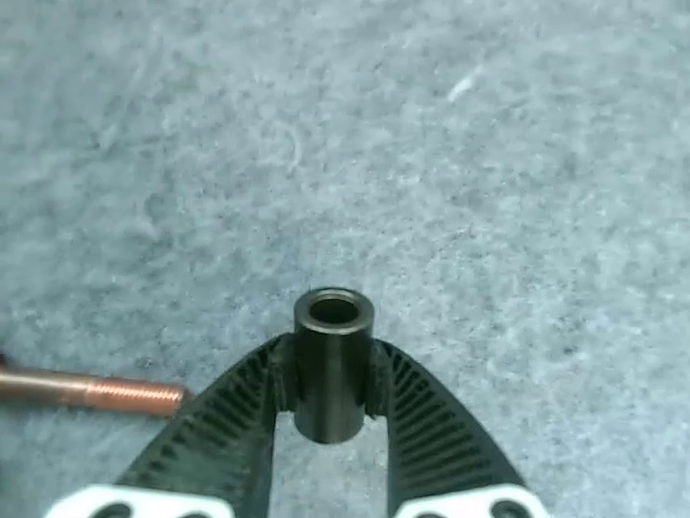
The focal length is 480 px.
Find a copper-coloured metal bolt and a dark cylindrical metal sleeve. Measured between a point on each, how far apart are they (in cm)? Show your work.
Copper-coloured metal bolt: at (119, 394), depth ≈ 15.3 cm
Dark cylindrical metal sleeve: at (327, 418), depth ≈ 11.7 cm
Offset in the image plane ≈ 6.7 cm
Depth offset = 15.3 - 11.7 = 3.6 cm
Distance = √(offset in the image plane² + depth offset²) = √(6.7² + 3.6²) = 7.6 cm
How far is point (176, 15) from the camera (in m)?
0.157
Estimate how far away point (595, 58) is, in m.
0.146
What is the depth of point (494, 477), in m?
0.080
